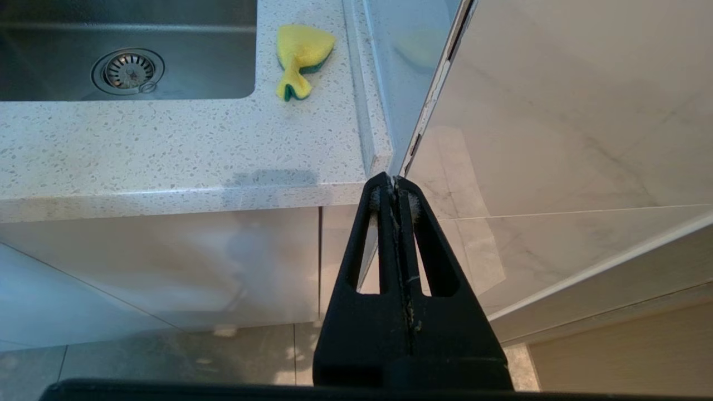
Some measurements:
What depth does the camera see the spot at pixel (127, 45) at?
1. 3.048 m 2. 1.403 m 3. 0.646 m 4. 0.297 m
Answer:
3
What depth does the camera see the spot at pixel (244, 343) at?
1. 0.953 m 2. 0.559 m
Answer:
1
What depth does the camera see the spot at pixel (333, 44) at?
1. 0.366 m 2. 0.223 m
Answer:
1
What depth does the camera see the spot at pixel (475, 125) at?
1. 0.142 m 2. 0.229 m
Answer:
2
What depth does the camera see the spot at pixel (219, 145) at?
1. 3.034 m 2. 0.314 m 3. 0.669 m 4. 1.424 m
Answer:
2
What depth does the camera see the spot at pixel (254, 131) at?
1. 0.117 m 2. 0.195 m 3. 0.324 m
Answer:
3
